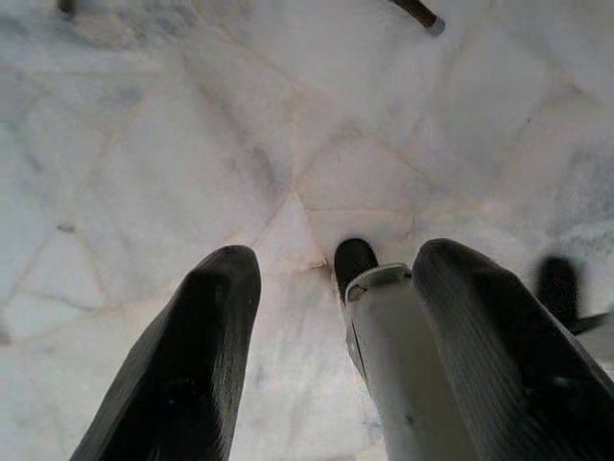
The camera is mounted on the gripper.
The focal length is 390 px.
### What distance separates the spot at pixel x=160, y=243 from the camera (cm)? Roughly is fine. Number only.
66

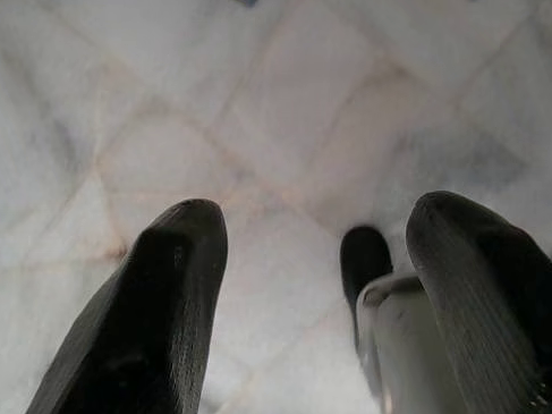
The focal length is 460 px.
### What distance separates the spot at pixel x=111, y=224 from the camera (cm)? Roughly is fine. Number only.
69

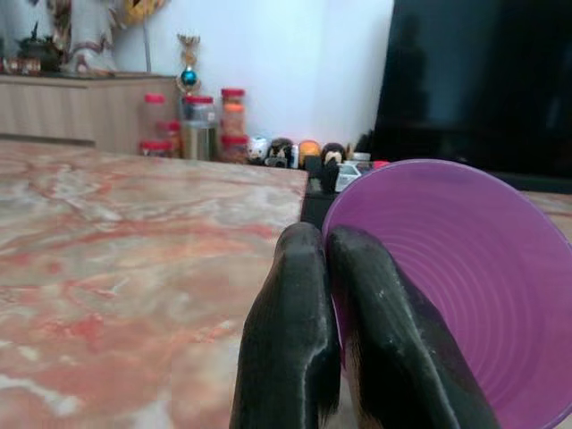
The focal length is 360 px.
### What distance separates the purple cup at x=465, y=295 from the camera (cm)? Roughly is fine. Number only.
13

